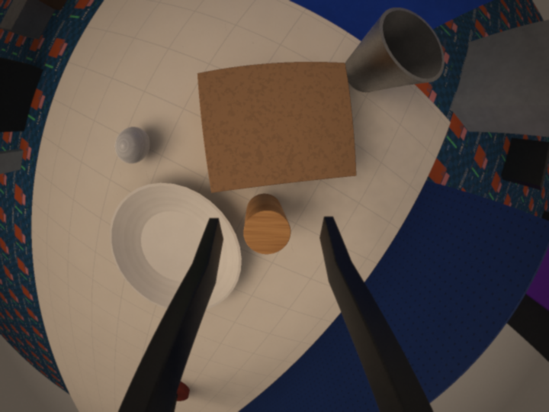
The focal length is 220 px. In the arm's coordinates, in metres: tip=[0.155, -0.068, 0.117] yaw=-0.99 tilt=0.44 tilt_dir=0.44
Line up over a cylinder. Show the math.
Cylinder: at (266, 225)
Where the gripper would land: (262, 185)
Error right in the image ≈ 0.002 m
Error up in the image ≈ -0.029 m
Image right, in the arm's axes = (cos(yaw), sin(yaw)) = (cos(-0.99), sin(-0.99)) = (0.549, -0.836)
Image up, in the arm's axes = (-sin(yaw), cos(yaw)) = (0.836, 0.549)
Move = error right × image right + error up × image up = 0.002 × (0.549, -0.836) + (-0.029) × (0.836, 0.549) = (-0.023, -0.018) m
New position = tip + move = (0.155, -0.068) + (-0.023, -0.018) = (0.132, -0.086) m
Length of the move = √((-0.023)² + (-0.018)²) = 0.029 m
Lined up before moving (within 0.02 m)? 0.029 ≥ 0.02, so no
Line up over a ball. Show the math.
Ball: at (132, 145)
Where the gripper would land: (262, 185)
Error right in the image ≈ -0.128 m
Error up in the image ≈ 0.043 m
Image right, in the arm's axes = (cos(yaw), sin(yaw)) = (cos(-0.99), sin(-0.99)) = (0.549, -0.836)
Image up, in the arm's axes = (-sin(yaw), cos(yaw)) = (0.836, 0.549)
Move = error right × image right + error up × image up = -0.128 × (0.549, -0.836) + 0.043 × (0.836, 0.549) = (-0.034, 0.131) m
New position = tip + move = (0.155, -0.068) + (-0.034, 0.131) = (0.121, 0.063) m
Length of the move = √((-0.034)² + 0.131²) = 0.135 m
Lined up before moving (within 0.02 m)? 0.135 ≥ 0.02, so no
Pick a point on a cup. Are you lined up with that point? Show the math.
Cup: at (405, 46)
Where the gripper would land: (262, 185)
Error right in the image ≈ 0.140 m
Error up in the image ≈ 0.145 m
Image right, in the arm's axes = (cos(yaw), sin(yaw)) = (cos(-0.99), sin(-0.99)) = (0.549, -0.836)
Image up, in the arm's axes = (-sin(yaw), cos(yaw)) = (0.836, 0.549)
Move = error right × image right + error up × image up = 0.140 × (0.549, -0.836) + 0.145 × (0.836, 0.549) = (0.198, -0.037) m
New position = tip + move = (0.155, -0.068) + (0.198, -0.037) = (0.353, -0.105) m
Length of the move = √(0.198² + (-0.037)²) = 0.201 m
Lined up (within 0.02 m)? 0.201 ≥ 0.02, so no
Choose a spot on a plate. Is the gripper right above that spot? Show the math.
Plate: at (168, 241)
Where the gripper would land: (262, 185)
Error right in the image ≈ -0.113 m
Error up in the image ≈ -0.070 m
Image right, in the arm's axes = (cos(yaw), sin(yaw)) = (cos(-0.99), sin(-0.99)) = (0.549, -0.836)
Image up, in the arm's axes = (-sin(yaw), cos(yaw)) = (0.836, 0.549)
Move = error right × image right + error up × image up = -0.113 × (0.549, -0.836) + (-0.070) × (0.836, 0.549) = (-0.121, 0.056) m
New position = tip + move = (0.155, -0.068) + (-0.121, 0.056) = (0.034, -0.012) m
Length of the move = √((-0.121)² + 0.056²) = 0.133 m
Lined up (within 0.02 m)? 0.133 ≥ 0.02, so no
